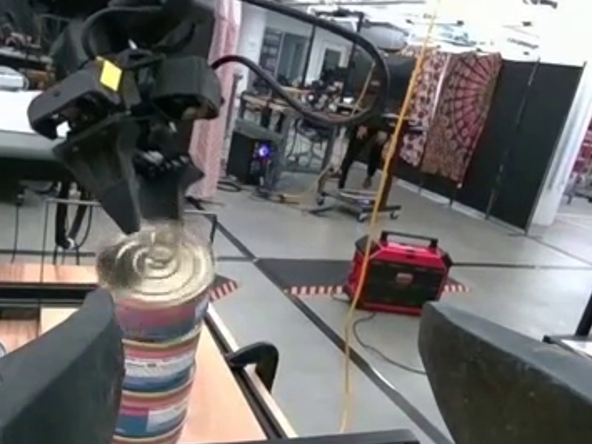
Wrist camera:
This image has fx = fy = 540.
Between the surface at [285, 366] and the surface at [52, 269], the distance is 165 cm.
The camera's distance to the surface at [240, 319] comes out to 261 cm.
The depth at the surface at [407, 333] is 293 cm.
Of the surface at [285, 366] and the surface at [572, 77], the shallower in depth is the surface at [285, 366].
The distance from the camera to the surface at [567, 94] minus the distance to the surface at [52, 269] comes out to 448 cm.
The straight-line distance between the surface at [240, 319] and the surface at [407, 333] is 91 cm.
